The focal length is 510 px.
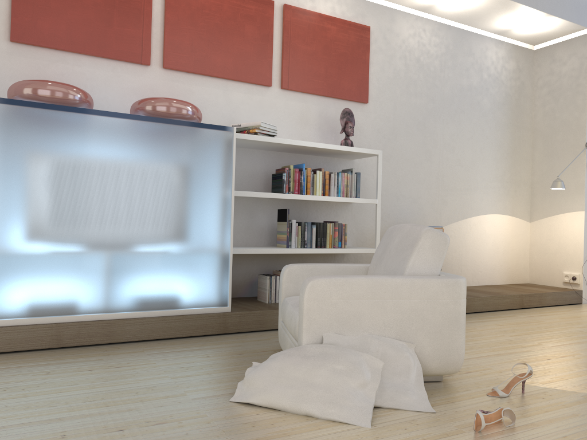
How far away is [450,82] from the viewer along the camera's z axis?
5.86 meters

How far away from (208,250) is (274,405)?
167 centimetres

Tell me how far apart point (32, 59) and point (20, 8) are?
0.36 m

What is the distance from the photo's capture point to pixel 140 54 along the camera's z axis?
4121 mm

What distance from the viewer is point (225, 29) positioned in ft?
14.7

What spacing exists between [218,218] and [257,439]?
204cm

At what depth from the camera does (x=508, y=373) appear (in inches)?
117

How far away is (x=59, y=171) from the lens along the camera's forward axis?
3252 mm

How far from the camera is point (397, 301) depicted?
8.55ft

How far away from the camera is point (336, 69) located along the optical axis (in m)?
5.05

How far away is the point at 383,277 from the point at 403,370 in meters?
0.47

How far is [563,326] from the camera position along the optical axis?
14.8ft

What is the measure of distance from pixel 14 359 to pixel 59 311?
0.39m

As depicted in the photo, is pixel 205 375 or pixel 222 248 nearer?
pixel 205 375

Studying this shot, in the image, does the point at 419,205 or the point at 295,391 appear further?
the point at 419,205

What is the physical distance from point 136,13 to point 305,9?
161cm

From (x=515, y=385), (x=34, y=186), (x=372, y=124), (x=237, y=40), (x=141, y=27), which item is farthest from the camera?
(x=372, y=124)

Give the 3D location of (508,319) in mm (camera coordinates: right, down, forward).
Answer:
(2025, 936, 4782)

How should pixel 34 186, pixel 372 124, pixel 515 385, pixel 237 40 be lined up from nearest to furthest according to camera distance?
pixel 515 385
pixel 34 186
pixel 237 40
pixel 372 124

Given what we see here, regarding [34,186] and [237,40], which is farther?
[237,40]

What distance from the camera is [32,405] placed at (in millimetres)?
2257

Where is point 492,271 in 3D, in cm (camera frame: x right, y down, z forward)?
(244, 64, 622)

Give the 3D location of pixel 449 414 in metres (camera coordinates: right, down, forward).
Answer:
(0.70, 0.88, 2.29)
